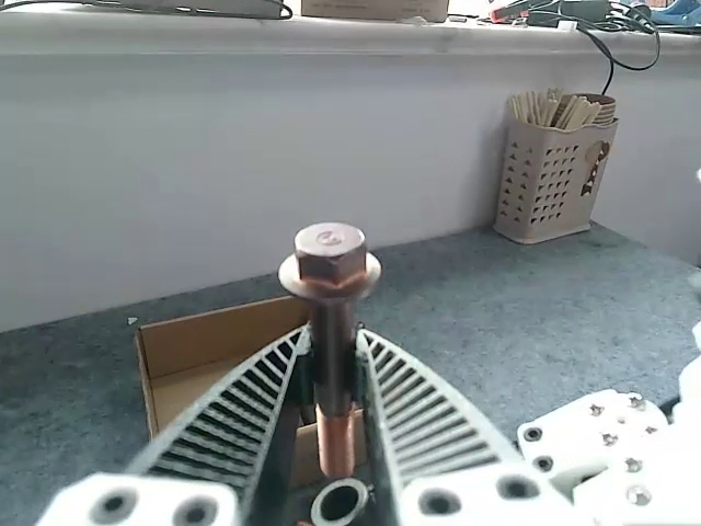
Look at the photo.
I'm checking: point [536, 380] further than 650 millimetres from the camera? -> No
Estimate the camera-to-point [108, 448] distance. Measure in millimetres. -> 346 millimetres
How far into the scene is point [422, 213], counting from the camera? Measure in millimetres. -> 658 millimetres
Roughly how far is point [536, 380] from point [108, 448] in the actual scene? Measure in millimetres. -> 341 millimetres
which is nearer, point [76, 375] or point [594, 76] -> Point [76, 375]
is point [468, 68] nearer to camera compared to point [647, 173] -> Yes
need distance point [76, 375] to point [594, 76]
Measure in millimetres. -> 746 millimetres
